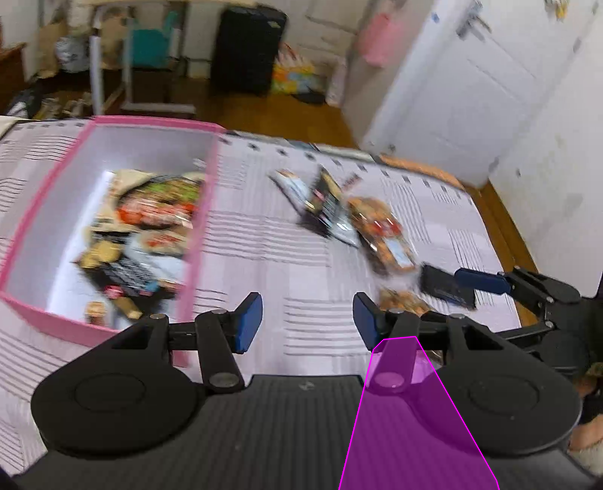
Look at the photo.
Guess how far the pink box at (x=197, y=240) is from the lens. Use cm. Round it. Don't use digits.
Twenty-four centimetres
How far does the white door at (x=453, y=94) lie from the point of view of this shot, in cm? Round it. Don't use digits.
One hundred seventeen centimetres
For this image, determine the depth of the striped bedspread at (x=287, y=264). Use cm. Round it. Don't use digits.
Thirty-seven centimetres
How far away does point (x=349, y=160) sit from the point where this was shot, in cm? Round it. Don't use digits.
Fifty-seven centimetres
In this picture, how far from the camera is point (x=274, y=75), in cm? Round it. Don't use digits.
One hundred forty-nine centimetres
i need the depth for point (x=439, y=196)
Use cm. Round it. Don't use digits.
Fifty-nine centimetres
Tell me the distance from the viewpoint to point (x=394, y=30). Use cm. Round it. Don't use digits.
One hundred six centimetres
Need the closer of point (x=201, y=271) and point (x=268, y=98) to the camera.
Point (x=201, y=271)
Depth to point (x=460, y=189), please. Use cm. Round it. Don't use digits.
Sixty-six centimetres
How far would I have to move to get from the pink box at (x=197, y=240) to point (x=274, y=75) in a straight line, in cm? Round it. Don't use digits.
One hundred fifty-seven centimetres
